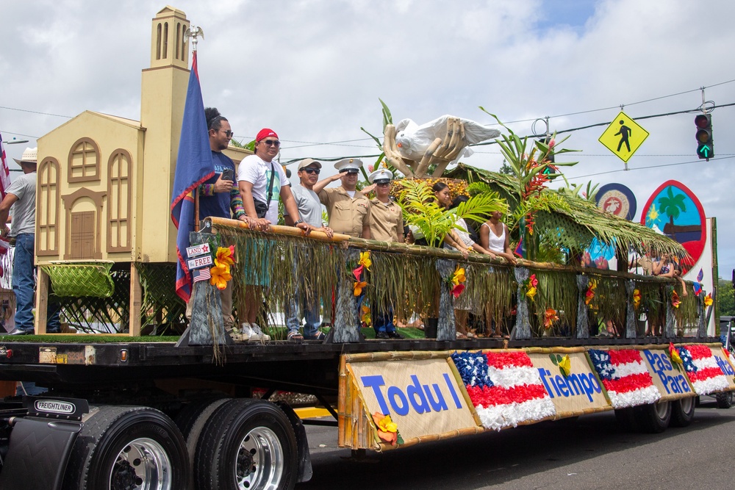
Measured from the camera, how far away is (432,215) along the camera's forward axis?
8.15 meters

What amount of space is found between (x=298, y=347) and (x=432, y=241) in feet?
8.97

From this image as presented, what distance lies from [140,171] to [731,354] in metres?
11.5

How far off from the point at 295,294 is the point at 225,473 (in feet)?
4.62

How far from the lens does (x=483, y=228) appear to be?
8883mm

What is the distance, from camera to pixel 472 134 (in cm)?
1036

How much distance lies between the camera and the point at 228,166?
6547mm

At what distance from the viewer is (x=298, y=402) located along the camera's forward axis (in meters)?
7.30

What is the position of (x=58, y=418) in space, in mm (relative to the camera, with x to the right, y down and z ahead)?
(-1858, 1043, 4777)

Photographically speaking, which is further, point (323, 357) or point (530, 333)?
point (530, 333)

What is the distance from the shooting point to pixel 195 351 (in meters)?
5.12

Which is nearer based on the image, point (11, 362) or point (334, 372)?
point (11, 362)

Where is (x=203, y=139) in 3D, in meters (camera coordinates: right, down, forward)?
(-1.19, -0.77, 5.80)

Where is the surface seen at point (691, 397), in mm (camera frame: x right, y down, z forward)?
(4526, 2127, 11109)

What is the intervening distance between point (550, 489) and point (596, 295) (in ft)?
11.8

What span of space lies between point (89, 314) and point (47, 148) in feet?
5.54

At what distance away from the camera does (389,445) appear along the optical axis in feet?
19.3

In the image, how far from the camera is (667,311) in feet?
37.4

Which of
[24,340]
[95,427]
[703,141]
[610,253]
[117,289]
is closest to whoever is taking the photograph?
[95,427]

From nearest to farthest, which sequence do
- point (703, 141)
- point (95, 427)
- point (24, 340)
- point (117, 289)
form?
point (95, 427) < point (24, 340) < point (117, 289) < point (703, 141)

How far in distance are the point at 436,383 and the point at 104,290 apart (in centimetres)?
296

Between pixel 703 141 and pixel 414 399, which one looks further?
pixel 703 141

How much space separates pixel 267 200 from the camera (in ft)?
21.7
